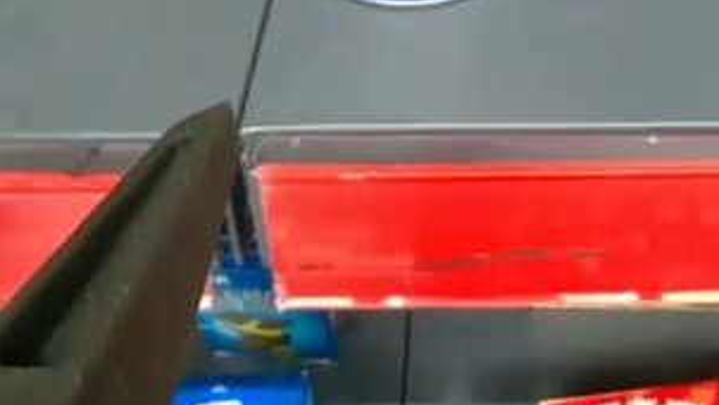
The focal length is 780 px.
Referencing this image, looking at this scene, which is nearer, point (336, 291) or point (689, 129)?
point (689, 129)

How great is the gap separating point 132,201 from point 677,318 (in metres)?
0.575

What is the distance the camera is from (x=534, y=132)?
20.1 centimetres

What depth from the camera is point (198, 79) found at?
0.230 metres

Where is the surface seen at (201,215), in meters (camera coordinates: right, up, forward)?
(-0.021, -0.002, 0.110)

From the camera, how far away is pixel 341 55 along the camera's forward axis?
0.228 m

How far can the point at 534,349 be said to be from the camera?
0.606 metres

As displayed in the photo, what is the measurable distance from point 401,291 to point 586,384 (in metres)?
0.417

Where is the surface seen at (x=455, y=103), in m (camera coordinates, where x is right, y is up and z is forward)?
(0.027, 0.027, 0.212)

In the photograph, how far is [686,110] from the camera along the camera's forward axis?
19.8 cm

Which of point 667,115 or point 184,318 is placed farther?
point 667,115

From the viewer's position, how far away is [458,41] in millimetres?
226

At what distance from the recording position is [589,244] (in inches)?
7.95

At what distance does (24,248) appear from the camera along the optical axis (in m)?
0.227

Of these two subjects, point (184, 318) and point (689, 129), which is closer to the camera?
point (184, 318)

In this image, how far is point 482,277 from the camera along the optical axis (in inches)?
8.33

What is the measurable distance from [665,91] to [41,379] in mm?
174

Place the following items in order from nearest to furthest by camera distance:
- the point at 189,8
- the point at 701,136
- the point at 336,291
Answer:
the point at 701,136
the point at 336,291
the point at 189,8

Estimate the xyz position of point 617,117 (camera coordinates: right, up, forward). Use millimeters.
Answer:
(69, 22, 200)

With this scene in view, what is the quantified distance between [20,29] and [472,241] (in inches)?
5.99

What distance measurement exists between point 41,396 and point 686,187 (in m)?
0.159

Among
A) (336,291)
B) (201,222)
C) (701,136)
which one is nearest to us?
(201,222)

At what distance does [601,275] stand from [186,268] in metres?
0.135
